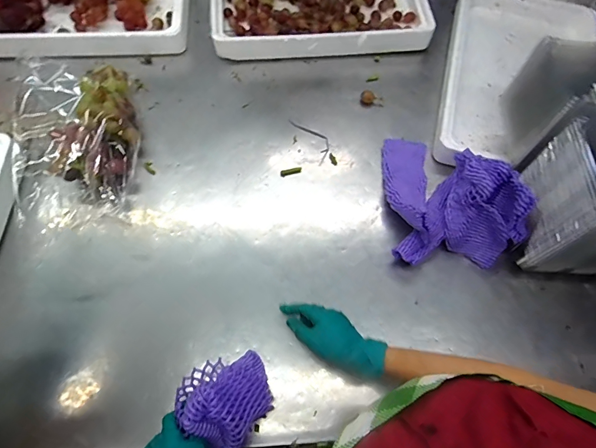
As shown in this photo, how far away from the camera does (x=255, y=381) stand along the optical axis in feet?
1.745

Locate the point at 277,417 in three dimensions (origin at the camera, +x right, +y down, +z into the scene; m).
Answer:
(-0.029, 0.277, 0.538)

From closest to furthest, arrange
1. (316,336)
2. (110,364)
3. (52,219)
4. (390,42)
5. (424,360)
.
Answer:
(424,360), (316,336), (110,364), (52,219), (390,42)

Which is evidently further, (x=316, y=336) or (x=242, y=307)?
(x=242, y=307)

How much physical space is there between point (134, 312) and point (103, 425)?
0.162m

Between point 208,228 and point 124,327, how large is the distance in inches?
8.08

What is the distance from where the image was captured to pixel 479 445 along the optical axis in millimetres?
229

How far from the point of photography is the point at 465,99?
0.797m

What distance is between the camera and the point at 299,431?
52.8cm

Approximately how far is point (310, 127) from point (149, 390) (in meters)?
0.550

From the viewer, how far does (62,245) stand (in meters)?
0.647

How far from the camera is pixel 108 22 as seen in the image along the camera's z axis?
2.967 feet

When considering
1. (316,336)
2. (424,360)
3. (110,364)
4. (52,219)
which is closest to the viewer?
(424,360)

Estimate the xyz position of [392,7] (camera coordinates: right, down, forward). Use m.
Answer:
(0.234, -0.531, 0.940)

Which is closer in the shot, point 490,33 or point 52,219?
point 52,219

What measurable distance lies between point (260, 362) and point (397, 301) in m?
0.237

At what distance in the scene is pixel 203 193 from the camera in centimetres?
70.4

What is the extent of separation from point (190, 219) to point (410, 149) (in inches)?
17.22

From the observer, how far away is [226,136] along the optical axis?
2.506 ft

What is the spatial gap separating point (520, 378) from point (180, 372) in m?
0.454

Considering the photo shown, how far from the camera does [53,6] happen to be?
0.923 m

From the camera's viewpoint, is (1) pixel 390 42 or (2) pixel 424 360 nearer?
(2) pixel 424 360

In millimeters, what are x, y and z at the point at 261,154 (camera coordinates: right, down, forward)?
(-71, -135, 749)
